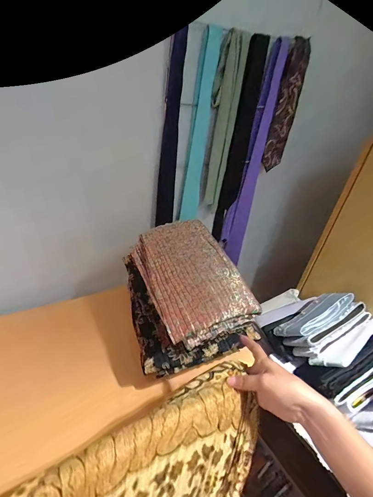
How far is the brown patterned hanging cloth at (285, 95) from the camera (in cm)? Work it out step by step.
Endpoints: (303, 36), (269, 171)
True span ≈ 40.2 cm
Span in the image = sqrt((303 - 269)^2 + (171 - 36)^2) = 139 px
Focal length ≈ 280 px
Distance from the camera = focal length * true span / span in the image = 280 * 40.2 / 139 = 81.0 cm
